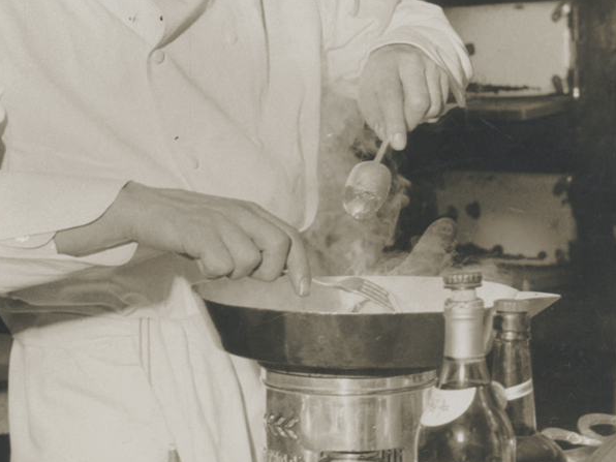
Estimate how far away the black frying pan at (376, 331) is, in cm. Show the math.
Edge pixels: (198, 297), (559, 297)
Actual size ~ 34.1 cm
Size in pixels = 559 - 198 = 361 px
Focal length ~ 1350 px
Distance = focal length * actual size / size in pixels = 1350 * 34.1 / 361 = 127.5 cm
